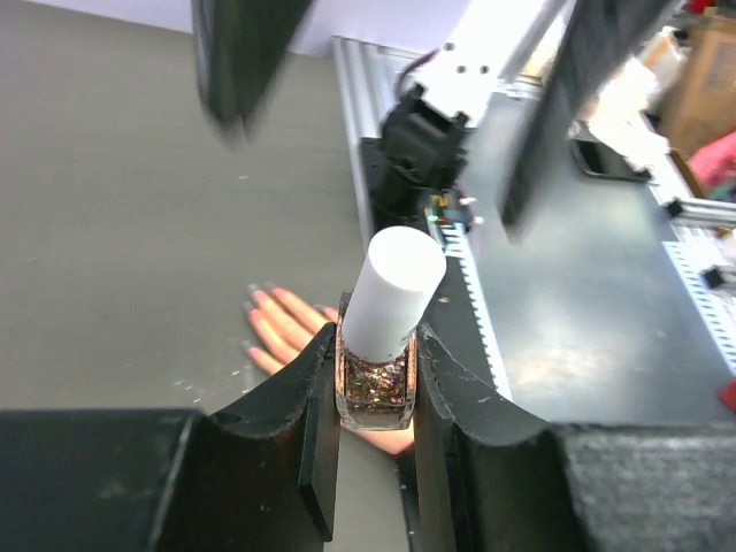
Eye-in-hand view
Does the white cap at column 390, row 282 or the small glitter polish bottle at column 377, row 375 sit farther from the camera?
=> the small glitter polish bottle
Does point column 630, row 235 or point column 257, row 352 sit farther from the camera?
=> point column 630, row 235
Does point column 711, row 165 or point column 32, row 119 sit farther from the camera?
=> point column 711, row 165
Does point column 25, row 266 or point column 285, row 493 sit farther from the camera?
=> point column 25, row 266
